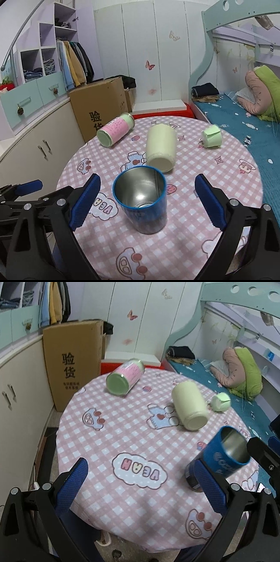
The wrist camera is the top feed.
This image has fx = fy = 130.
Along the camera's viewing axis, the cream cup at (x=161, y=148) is 28.1 centimeters out.
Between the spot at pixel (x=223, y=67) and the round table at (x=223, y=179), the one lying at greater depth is the spot at pixel (x=223, y=67).
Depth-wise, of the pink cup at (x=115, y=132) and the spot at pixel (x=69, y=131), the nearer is the pink cup at (x=115, y=132).
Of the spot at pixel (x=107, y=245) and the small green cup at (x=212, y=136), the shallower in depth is the spot at pixel (x=107, y=245).
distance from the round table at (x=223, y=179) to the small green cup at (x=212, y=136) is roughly 12.1 centimeters
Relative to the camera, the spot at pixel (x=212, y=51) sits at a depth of 123.0 centimeters.
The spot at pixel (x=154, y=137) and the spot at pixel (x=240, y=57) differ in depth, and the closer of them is the spot at pixel (x=154, y=137).
